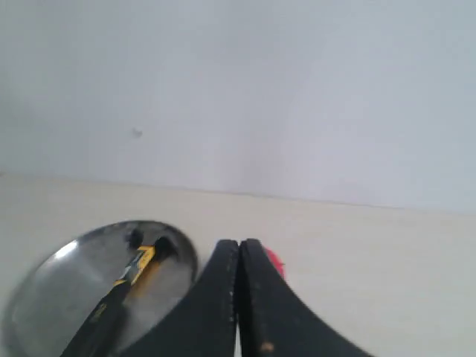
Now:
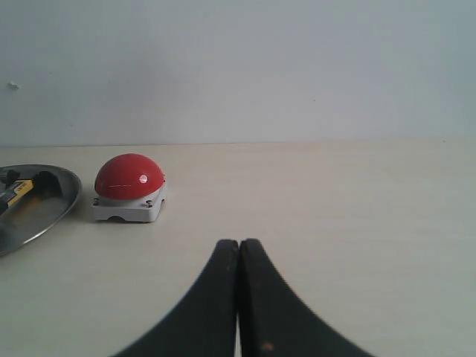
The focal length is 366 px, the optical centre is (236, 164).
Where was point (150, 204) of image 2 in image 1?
hidden
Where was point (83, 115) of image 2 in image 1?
[199, 168]
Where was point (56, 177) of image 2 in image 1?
[175, 247]
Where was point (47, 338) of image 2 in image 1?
out of view
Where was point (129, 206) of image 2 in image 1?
hidden
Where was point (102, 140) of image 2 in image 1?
[215, 191]
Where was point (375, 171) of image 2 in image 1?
out of view
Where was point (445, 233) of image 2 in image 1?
out of view
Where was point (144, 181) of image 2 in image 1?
hidden
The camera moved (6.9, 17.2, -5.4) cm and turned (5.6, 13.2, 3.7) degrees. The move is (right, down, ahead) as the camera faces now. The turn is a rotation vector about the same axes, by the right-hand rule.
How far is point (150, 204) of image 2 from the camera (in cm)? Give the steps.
Same point in image 1: hidden, so can't triangulate
Depth by eye: about 47.6 cm
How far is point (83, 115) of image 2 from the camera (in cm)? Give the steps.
Same point in image 1: (199, 168)
Lens distortion: small
With the camera's turn undone = (199, 168) rotated by (-5.6, -13.2, -3.7) degrees = (111, 211)
Shift in y = 211 - 115 = 96 px
Pixels from centre = 211 - 164 = 47 px
Depth = (focal length * move down - pixels from centre * move ahead) / shift = (366 * 17.2 - 47 * (-5.4)) / 96 = (6295.2 - (-253.8)) / 96 = 6549 / 96 = 68.2 cm
